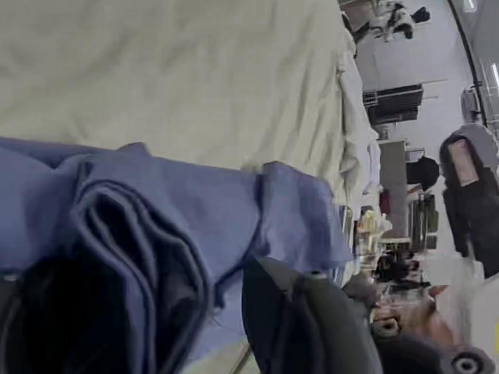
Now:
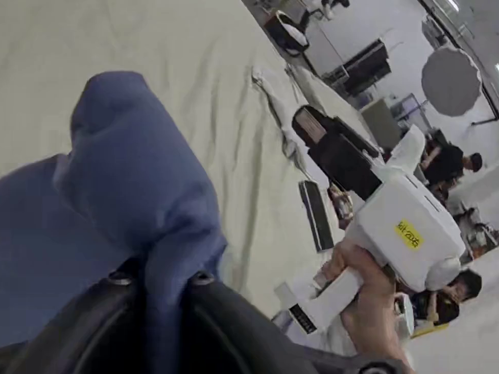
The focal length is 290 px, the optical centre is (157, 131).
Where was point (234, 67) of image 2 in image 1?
[325, 48]
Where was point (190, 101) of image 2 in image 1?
[289, 62]
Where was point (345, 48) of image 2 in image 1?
[387, 76]
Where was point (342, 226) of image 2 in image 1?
[358, 260]
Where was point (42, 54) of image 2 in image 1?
out of view
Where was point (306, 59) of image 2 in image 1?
hidden
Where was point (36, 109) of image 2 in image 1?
out of view
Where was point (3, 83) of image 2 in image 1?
out of view
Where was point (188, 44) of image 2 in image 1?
out of view
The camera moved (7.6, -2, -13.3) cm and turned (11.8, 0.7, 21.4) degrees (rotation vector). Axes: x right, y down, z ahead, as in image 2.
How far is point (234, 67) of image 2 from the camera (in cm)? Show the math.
In image 1: (325, 48)
Lens distortion: too large to triangulate
Estimated depth ≈ 67.3 cm
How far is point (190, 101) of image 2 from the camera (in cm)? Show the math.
In image 1: (289, 62)
Lens distortion: too large to triangulate
Estimated depth ≈ 48.5 cm
